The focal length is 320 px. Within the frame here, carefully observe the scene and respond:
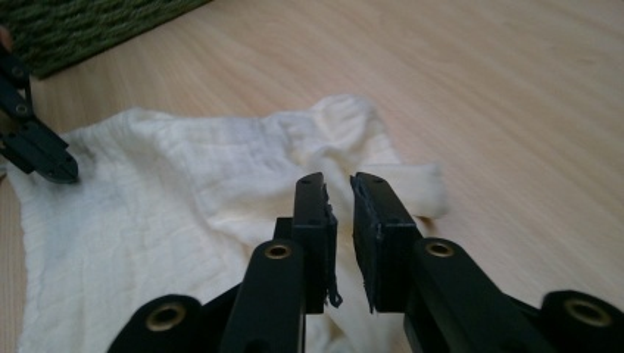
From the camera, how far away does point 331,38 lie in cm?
25.8

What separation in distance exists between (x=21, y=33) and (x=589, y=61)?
42.1 centimetres

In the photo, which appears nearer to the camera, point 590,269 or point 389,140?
point 590,269

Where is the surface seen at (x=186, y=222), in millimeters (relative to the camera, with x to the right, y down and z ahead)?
(-72, 27, 184)

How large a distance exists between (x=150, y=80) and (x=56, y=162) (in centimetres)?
10.1

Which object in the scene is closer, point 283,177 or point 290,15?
point 283,177

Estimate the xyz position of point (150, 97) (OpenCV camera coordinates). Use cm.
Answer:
(-12.6, -6.2, 25.0)

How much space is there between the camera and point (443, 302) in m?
0.055

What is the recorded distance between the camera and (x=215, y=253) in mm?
171

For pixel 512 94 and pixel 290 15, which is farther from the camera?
pixel 290 15

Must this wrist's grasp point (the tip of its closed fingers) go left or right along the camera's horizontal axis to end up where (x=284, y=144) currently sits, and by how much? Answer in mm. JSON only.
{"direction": "left", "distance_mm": 24}

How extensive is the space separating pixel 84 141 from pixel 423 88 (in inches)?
9.25

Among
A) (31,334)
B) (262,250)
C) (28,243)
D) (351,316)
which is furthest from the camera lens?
(28,243)

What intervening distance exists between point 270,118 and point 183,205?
0.073 metres

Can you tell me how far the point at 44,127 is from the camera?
7.71 inches

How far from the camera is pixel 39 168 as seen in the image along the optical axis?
19.0 cm

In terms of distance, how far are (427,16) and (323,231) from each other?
25.0 cm

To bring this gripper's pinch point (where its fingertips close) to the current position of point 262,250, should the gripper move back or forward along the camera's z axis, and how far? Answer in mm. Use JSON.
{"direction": "back", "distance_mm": 43}

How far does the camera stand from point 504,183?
0.561 feet

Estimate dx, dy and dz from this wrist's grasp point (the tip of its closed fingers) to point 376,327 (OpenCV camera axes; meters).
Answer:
(0.017, 0.053, 0.014)

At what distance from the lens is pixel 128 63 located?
0.280 m

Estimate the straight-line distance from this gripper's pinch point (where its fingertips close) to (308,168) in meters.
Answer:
0.064

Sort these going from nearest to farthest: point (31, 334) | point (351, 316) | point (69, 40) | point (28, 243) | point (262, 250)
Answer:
point (262, 250), point (351, 316), point (31, 334), point (28, 243), point (69, 40)

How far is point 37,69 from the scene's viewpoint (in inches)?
10.93

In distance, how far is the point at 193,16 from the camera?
30.7cm

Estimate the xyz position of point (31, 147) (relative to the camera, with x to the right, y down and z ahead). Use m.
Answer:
(-0.165, -0.017, 0.187)

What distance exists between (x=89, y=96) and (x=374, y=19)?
0.244 m
